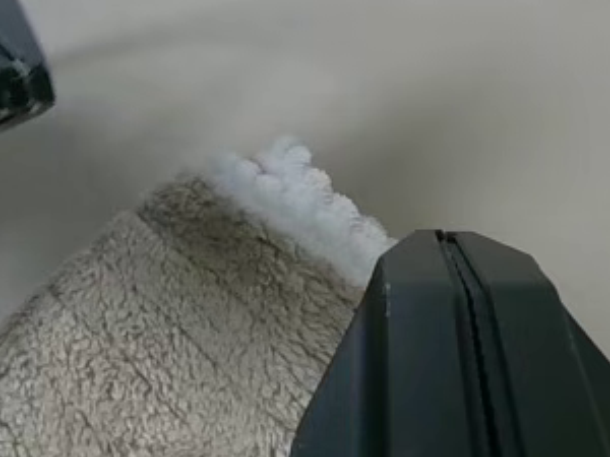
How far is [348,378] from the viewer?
0.07m

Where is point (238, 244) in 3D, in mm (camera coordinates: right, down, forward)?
(-13, 3, 165)

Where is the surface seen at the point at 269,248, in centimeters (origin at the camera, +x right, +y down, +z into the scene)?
(-0.7, 0.4, 16.2)

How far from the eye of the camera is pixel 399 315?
0.07 metres

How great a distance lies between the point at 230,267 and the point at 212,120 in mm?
83

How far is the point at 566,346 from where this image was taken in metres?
0.07

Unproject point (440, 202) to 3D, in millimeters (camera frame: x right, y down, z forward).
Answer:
(32, -6, 189)

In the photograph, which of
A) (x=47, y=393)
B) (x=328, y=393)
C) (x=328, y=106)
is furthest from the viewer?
(x=328, y=106)

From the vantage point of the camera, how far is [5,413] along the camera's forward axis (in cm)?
15.5

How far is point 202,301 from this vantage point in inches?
6.25

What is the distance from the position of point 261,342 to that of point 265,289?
0.47 inches

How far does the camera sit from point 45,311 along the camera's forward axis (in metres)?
0.17

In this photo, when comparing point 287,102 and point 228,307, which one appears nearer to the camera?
point 228,307

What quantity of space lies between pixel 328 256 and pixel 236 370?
0.091 feet

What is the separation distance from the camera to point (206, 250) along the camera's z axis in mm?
167

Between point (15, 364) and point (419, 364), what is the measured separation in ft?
0.39

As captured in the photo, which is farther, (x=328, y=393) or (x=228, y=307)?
(x=228, y=307)

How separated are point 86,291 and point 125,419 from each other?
0.121ft

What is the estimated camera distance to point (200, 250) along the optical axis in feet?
0.55

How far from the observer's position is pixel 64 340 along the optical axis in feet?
0.53

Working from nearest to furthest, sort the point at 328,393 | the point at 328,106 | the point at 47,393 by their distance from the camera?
the point at 328,393 < the point at 47,393 < the point at 328,106

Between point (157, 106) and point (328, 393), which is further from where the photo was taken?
point (157, 106)
